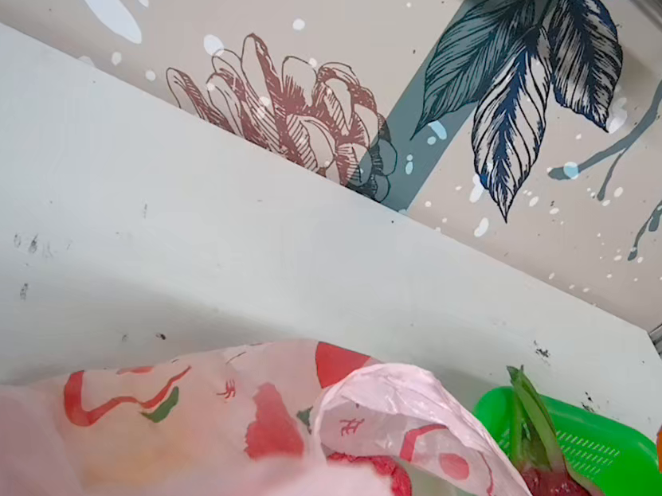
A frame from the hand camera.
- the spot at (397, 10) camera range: 53.9 centimeters
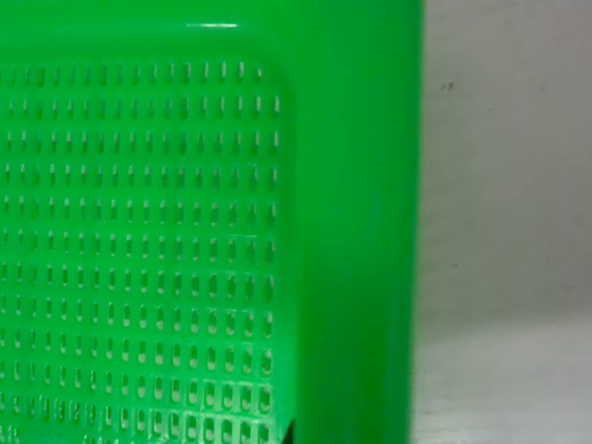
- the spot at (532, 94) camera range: 13.1 centimeters
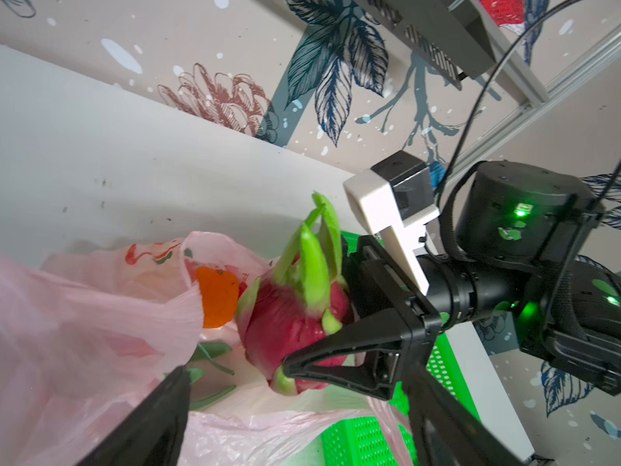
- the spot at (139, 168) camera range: 40.6 centimeters
